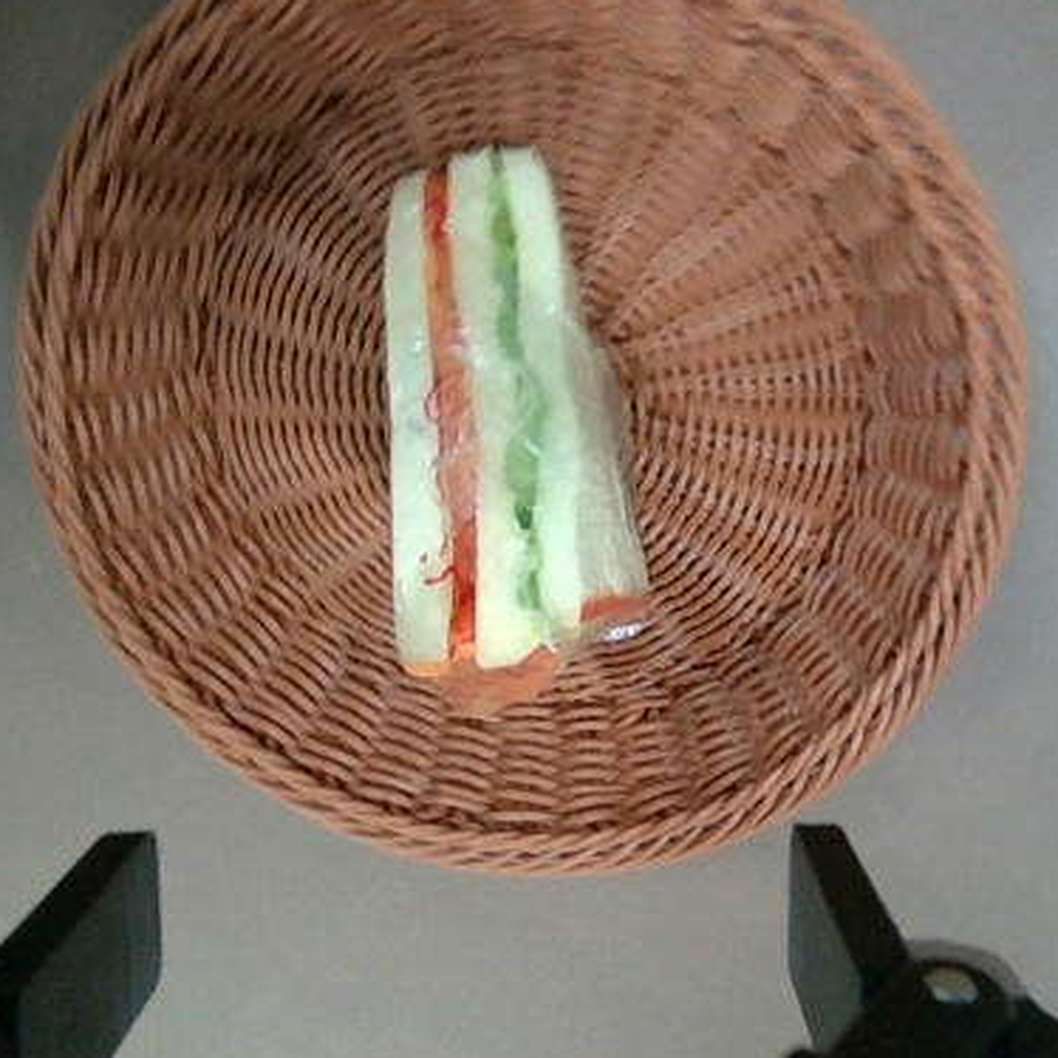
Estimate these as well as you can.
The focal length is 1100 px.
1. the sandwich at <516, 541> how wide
5.9 centimeters.
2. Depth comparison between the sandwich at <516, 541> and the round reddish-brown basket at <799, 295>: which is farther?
The round reddish-brown basket.
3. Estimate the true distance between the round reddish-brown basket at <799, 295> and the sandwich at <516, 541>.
12.7 centimeters.
